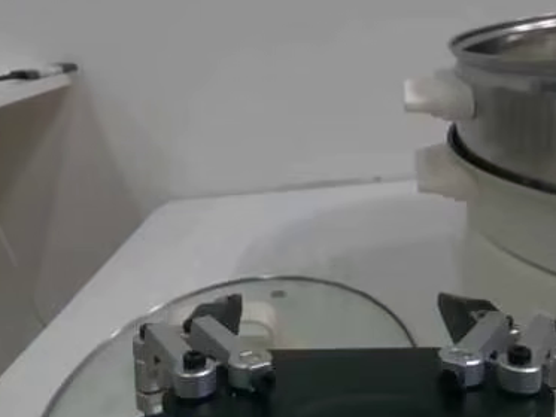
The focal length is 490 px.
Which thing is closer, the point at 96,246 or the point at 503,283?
the point at 503,283

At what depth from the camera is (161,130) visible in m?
0.73

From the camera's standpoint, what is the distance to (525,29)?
40.8 cm

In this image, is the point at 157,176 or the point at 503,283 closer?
the point at 503,283

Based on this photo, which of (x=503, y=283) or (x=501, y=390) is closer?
(x=501, y=390)

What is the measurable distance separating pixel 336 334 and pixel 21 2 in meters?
0.63

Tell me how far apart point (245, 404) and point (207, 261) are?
0.42 meters

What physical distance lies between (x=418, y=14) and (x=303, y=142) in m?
0.23

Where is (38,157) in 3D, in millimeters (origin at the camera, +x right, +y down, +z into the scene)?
(-368, -80, 779)

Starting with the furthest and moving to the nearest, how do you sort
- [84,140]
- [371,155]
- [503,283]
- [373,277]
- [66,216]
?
[66,216]
[84,140]
[371,155]
[373,277]
[503,283]

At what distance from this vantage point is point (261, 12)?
638 mm

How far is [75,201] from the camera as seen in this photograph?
0.80 metres

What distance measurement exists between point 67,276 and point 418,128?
62.4 cm

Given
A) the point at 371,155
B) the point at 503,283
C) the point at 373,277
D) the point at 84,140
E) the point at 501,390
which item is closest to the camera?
the point at 501,390

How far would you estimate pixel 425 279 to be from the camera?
0.47 metres

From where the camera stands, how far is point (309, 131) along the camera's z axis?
0.69m

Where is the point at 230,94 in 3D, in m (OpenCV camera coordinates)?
(-0.066, -0.161, 0.692)

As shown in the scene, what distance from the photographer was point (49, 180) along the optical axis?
0.79 metres

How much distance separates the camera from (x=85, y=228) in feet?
2.68

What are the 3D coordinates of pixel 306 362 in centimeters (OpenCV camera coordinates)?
(1.0, 5.4, 17.5)

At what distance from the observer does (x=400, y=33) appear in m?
0.62

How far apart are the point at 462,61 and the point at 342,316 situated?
0.765ft

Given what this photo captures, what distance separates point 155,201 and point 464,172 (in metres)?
0.55
